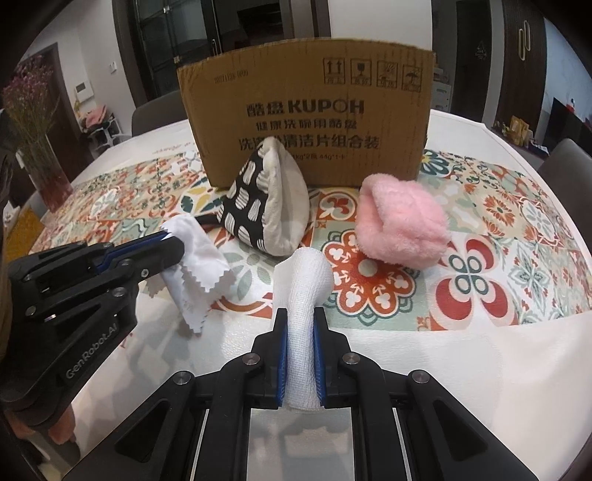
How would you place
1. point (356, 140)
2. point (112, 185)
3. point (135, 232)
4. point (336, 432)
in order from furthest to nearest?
point (112, 185), point (135, 232), point (356, 140), point (336, 432)

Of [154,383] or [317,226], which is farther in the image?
[317,226]

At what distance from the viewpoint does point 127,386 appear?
117 mm

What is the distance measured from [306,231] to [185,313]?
0.119 metres

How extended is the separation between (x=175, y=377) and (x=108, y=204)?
16.12 inches

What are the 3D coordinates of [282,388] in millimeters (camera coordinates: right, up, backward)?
(-6, -44, -67)

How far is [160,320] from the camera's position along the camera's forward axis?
15.4cm

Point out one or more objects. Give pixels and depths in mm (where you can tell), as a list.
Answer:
- cardboard box (307, 111): 169 mm
- folded gauze towel (302, 292): 109 mm
- worktop (481, 370)
- zigzag-edged white cloth (196, 255): 139 mm

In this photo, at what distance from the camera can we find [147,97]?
124.1 cm

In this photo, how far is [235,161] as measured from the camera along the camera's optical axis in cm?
21.8

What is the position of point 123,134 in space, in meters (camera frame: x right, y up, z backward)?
(-1.591, 1.090, -1.384)

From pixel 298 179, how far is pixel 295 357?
0.491 ft

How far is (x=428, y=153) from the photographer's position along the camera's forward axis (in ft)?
0.924

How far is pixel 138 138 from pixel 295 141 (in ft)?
2.520

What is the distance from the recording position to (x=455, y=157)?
27.7 cm

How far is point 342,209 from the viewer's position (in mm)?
211

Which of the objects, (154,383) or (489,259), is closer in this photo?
(154,383)

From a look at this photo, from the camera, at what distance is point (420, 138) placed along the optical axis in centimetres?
16.7
